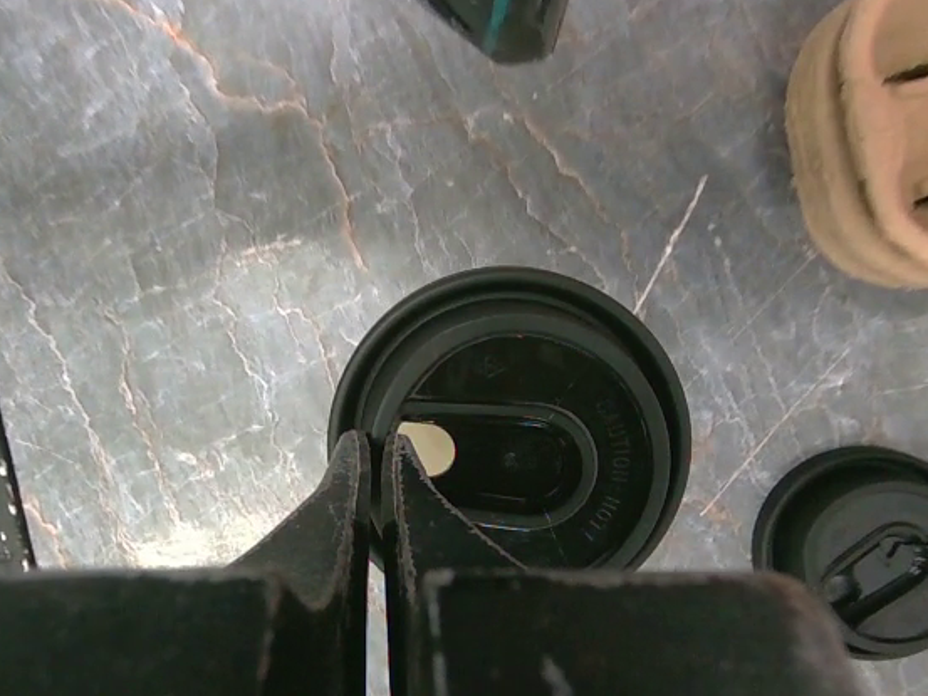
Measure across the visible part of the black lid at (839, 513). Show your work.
True span ≈ 6.8 cm
Edge pixels: (839, 450), (839, 621)
Span in the image = 621 - 450 = 171 px
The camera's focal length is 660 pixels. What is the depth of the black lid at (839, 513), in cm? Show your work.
Depth = focal length * true span / span in the image = 660 * 6.8 / 171 = 26.2 cm
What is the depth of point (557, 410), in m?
0.149
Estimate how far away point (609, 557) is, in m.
0.154
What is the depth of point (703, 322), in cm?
27.8
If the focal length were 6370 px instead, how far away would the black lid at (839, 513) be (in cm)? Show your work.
Depth = focal length * true span / span in the image = 6370 * 6.8 / 171 = 253.3 cm
